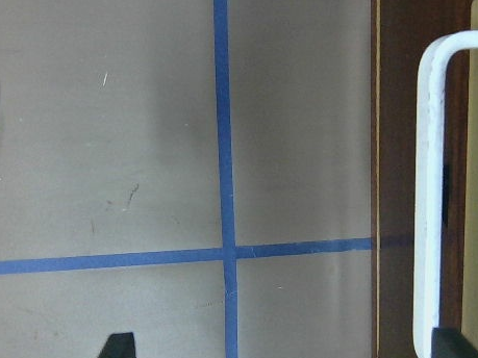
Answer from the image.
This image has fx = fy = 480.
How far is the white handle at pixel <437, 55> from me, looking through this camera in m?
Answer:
0.211 meters
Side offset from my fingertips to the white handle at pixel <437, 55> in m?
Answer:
0.073 meters right
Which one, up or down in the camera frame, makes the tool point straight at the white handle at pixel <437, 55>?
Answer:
up
